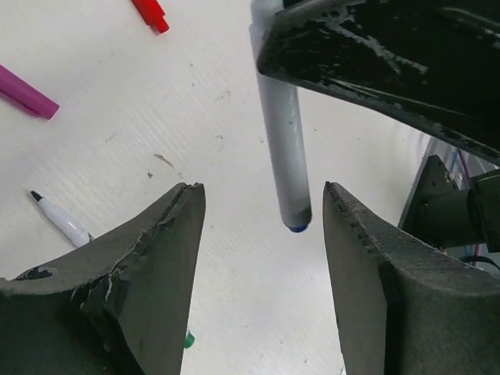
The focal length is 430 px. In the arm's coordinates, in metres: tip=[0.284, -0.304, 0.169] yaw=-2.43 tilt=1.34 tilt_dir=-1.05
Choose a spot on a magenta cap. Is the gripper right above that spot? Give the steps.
Magenta cap: at (6, 84)
Spot straight below the gripper: (260, 193)
Offset right in the image ≈ -0.069 m
Offset up in the image ≈ 0.083 m
Image right, in the arm's axes = (cos(yaw), sin(yaw)) = (cos(-2.43), sin(-2.43)) = (-0.757, -0.653)
Image up, in the arm's axes = (-sin(yaw), cos(yaw)) = (0.653, -0.757)
Move = offset right * image right + offset up * image up = -0.069 * (-0.757, -0.653) + 0.083 * (0.653, -0.757) = (0.106, -0.018) m
Target = tip + move = (0.284, -0.304) + (0.106, -0.018) = (0.390, -0.322) m
Distance to move = sqrt(0.106^2 + (-0.018)^2) = 0.108 m
Lined up (within 0.02 m)? 0.108 >= 0.02, so no
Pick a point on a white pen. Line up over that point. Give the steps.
White pen: at (278, 93)
Spot straight below the gripper: (260, 193)
Offset right in the image ≈ -0.031 m (measured in the arm's xy plane; from this camera angle, the point appears right of the landing spot)
Offset up in the image ≈ 0.010 m
Image right, in the arm's axes = (cos(yaw), sin(yaw)) = (cos(-2.43), sin(-2.43)) = (-0.757, -0.653)
Image up, in the arm's axes = (-sin(yaw), cos(yaw)) = (0.653, -0.757)
Move = offset right * image right + offset up * image up = -0.031 * (-0.757, -0.653) + 0.010 * (0.653, -0.757) = (0.030, 0.013) m
Target = tip + move = (0.284, -0.304) + (0.030, 0.013) = (0.314, -0.291) m
Distance to move = sqrt(0.030^2 + 0.013^2) = 0.033 m
Already lined up (within 0.02 m)? 0.033 >= 0.02, so no
